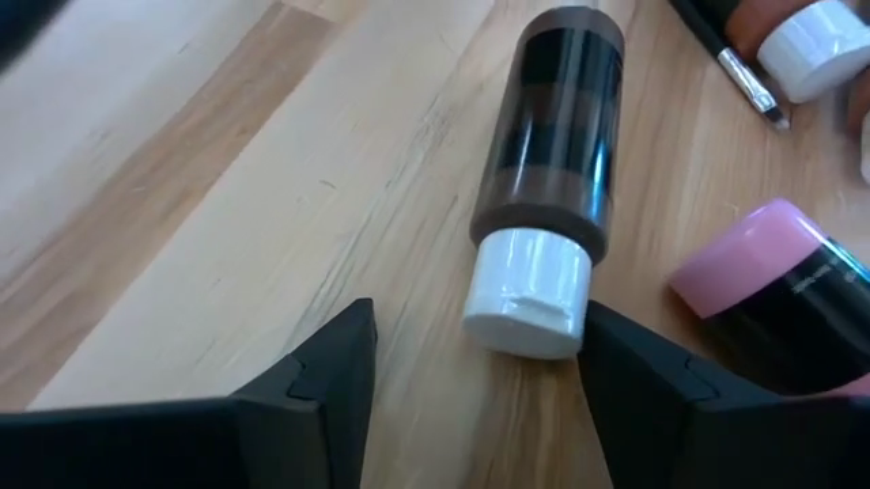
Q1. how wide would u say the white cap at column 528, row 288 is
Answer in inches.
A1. It measures about 1.0 in.

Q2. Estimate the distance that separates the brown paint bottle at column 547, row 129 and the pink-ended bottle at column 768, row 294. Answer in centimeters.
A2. It's about 6.1 cm.

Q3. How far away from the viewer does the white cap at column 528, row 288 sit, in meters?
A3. Close to 0.088 m.

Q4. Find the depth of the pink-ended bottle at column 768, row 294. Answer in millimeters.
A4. Close to 96 mm.

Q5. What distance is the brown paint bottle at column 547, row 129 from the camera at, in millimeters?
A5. Close to 103 mm.

